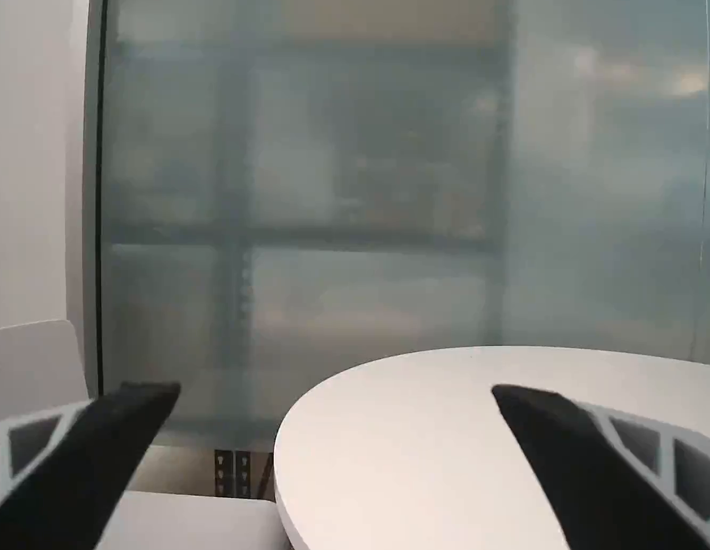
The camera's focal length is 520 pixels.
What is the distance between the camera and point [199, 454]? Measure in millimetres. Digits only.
1208

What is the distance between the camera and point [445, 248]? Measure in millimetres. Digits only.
1129

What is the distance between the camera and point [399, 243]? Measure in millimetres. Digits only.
1127

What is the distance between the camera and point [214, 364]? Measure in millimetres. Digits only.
1160

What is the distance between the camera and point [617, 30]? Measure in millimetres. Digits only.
1070

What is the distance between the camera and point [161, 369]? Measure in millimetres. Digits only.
1160

